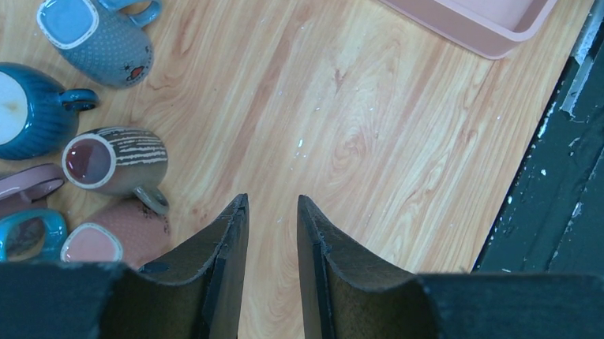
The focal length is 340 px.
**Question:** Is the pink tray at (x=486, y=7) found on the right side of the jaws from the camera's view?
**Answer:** Yep.

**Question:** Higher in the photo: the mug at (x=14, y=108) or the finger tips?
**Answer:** The mug at (x=14, y=108).

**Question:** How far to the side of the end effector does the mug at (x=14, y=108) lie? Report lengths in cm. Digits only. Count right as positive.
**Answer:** -21.3

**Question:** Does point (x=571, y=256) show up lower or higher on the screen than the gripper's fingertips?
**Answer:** Lower.

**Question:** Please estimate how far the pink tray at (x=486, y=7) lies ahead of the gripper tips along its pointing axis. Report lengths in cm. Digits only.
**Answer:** 24.3

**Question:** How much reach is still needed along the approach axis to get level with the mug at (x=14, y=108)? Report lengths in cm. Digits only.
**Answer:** 12.8

